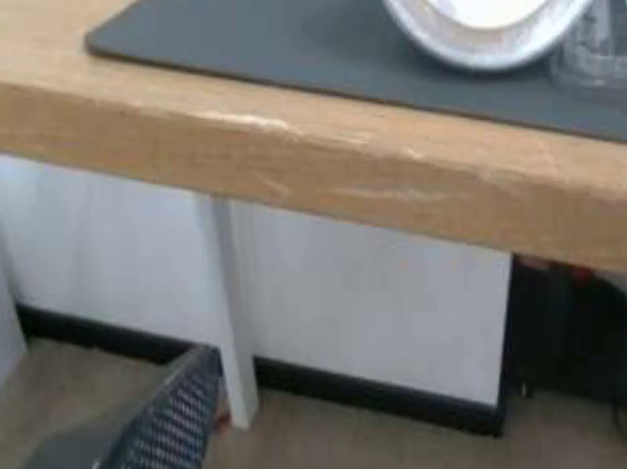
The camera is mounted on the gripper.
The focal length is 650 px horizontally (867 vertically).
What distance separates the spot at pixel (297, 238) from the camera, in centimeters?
approx. 105.5 centimeters
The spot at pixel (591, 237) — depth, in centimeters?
approx. 19.1 centimeters
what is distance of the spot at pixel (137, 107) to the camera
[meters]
approx. 0.239 meters
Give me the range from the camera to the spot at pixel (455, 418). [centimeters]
approx. 108.6 centimeters
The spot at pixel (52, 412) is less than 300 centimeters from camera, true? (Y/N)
Y
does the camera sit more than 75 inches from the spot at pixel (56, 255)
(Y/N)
N
